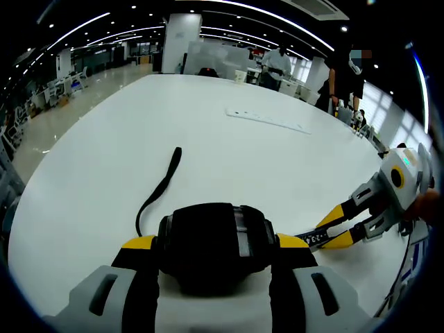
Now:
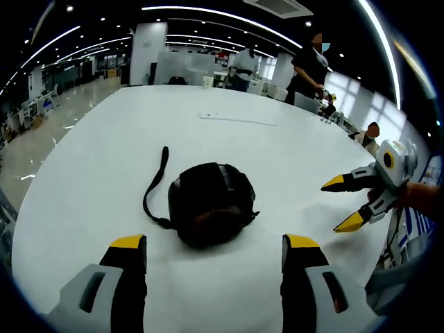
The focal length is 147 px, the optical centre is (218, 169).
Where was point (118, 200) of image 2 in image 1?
[114, 207]
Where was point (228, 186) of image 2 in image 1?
[242, 248]
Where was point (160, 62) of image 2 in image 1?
[191, 53]
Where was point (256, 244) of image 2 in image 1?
[263, 288]
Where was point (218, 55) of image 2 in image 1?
[254, 52]
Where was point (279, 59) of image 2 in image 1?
[314, 62]
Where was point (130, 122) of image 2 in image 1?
[147, 112]
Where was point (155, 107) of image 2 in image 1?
[179, 98]
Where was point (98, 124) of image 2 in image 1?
[114, 111]
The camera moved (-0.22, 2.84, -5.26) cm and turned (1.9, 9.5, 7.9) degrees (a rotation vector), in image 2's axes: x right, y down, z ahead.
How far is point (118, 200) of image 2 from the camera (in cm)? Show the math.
In image 1: (114, 207)
Lens distortion: too large to triangulate
Depth by eye ≈ 18.0 cm
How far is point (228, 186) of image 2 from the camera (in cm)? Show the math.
In image 1: (242, 248)
Lens distortion: too large to triangulate
Depth by eye ≈ 12.1 cm
